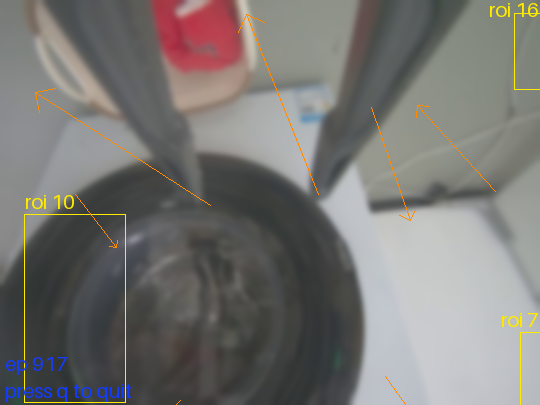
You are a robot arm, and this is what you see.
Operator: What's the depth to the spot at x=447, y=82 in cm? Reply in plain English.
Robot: Maybe 75.0 centimetres.
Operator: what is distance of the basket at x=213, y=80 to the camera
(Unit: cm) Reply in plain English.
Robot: The depth is 54.1 centimetres.
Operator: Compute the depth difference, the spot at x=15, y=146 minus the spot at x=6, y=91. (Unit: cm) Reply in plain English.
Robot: by 13.1 centimetres
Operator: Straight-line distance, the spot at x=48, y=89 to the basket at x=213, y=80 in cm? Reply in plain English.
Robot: I get 40.4 centimetres.
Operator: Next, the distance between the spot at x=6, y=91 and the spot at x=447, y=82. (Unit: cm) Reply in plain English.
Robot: Estimated: 108.6 centimetres.
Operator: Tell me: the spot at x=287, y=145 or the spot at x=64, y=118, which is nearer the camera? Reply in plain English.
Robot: The spot at x=287, y=145 is closer.
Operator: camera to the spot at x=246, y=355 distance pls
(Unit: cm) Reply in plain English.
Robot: About 38.3 centimetres.
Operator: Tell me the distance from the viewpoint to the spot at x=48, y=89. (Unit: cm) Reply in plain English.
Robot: About 59.0 centimetres from the camera.
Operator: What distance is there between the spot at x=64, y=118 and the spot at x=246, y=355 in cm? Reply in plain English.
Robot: approx 71.2 centimetres
